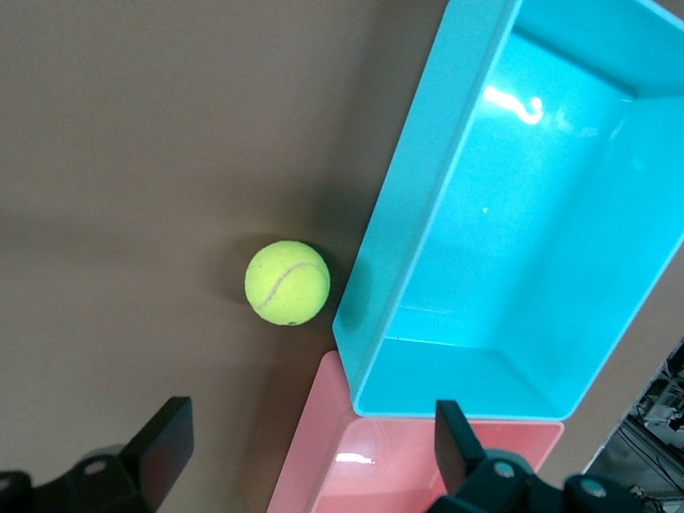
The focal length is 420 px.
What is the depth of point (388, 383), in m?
0.36
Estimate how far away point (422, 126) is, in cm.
29.8
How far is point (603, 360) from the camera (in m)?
0.38
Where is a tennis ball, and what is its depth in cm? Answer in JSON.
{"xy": [285, 281], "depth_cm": 29.9}
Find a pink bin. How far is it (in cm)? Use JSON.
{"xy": [321, 461], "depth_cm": 35.2}
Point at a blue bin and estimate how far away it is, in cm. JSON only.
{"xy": [425, 183], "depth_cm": 27.5}
